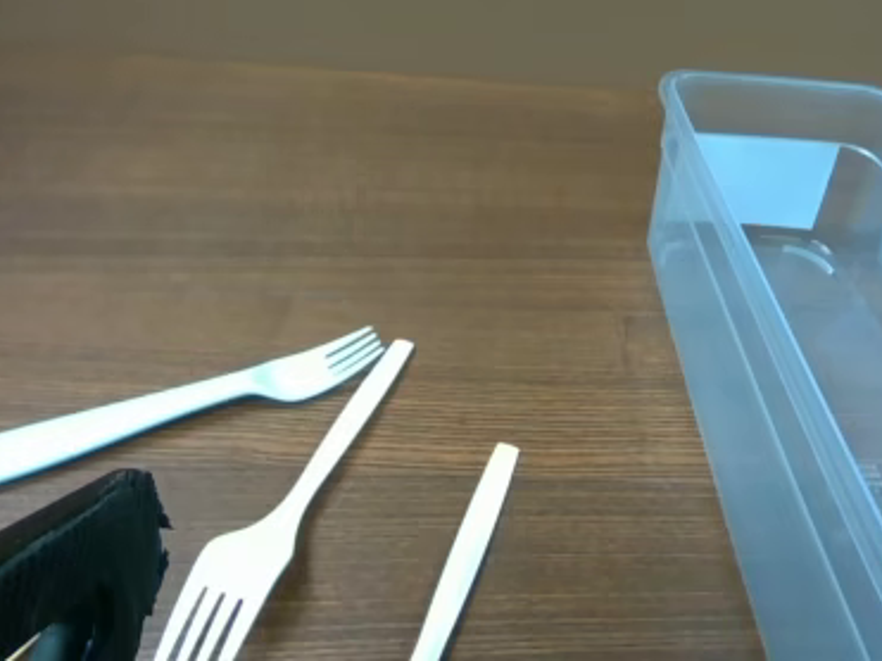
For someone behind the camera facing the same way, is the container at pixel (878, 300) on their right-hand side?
yes
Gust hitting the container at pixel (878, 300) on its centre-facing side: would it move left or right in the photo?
right
